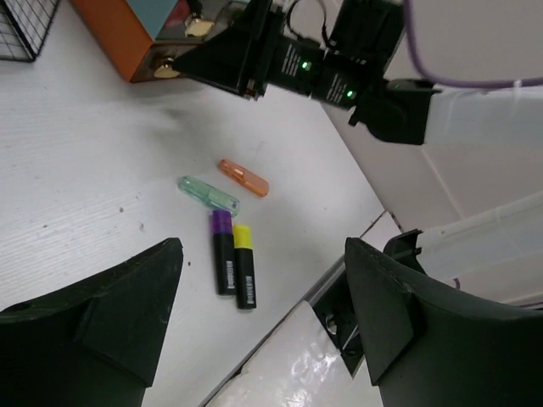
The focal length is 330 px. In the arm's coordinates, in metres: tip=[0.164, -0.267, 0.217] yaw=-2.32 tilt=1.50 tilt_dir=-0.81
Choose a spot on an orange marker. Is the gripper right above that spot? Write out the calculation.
Orange marker: at (240, 174)
Where the gripper would land: (104, 334)
Offset right in the picture ≈ 0.122 m
Offset up in the picture ≈ 0.236 m
Picture right, in the arm's axes = (cos(yaw), sin(yaw)) = (cos(-2.32), sin(-2.32)) = (-0.681, -0.732)
Picture up, in the arm's axes = (-sin(yaw), cos(yaw)) = (0.732, -0.681)
Move = offset right × picture right + offset up × picture up = 0.122 × (-0.681, -0.732) + 0.236 × (0.732, -0.681) = (0.090, -0.250) m
Goal = tip + move = (0.164, -0.267) + (0.090, -0.250) = (0.254, -0.517) m
Length of the move = √(0.090² + (-0.250)²) = 0.266 m
Lined up (within 0.02 m)? 0.266 ≥ 0.02, so no
